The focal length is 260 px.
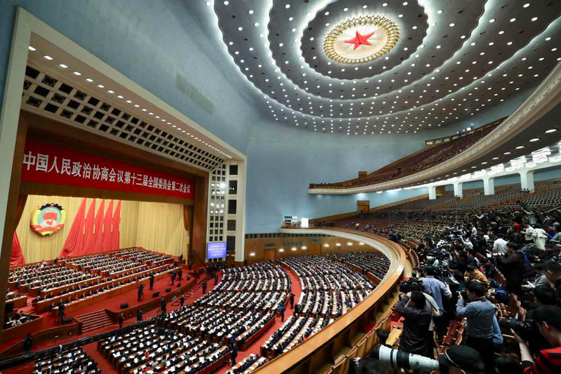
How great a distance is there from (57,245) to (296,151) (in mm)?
19446

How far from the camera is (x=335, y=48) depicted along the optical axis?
12.6m

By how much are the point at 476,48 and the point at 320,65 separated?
23.5 feet

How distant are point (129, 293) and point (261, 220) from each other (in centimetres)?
1151

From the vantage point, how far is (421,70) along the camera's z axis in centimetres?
1381

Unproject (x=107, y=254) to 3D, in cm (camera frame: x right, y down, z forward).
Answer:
(-1269, 492, 1872)

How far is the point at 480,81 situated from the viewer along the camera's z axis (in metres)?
15.3

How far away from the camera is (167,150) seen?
14195mm

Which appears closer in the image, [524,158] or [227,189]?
[524,158]

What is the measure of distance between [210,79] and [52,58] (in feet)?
25.4

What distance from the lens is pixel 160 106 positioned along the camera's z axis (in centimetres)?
1023

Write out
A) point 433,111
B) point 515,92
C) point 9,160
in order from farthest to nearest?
1. point 433,111
2. point 515,92
3. point 9,160

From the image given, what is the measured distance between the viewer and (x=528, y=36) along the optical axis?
10695 millimetres

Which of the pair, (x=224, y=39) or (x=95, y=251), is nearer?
(x=224, y=39)

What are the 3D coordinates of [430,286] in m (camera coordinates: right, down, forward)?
(1.64, 1.09, 2.79)

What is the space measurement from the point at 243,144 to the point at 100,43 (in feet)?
40.4

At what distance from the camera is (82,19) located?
282 inches

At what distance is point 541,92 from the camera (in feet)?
19.1

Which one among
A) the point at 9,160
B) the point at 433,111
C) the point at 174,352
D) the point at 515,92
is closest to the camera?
the point at 9,160

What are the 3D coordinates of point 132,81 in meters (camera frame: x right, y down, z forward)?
(-5.16, -3.66, 8.89)

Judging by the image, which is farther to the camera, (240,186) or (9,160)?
(240,186)

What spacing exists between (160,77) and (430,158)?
1832 centimetres

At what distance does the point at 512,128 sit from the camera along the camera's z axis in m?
7.55
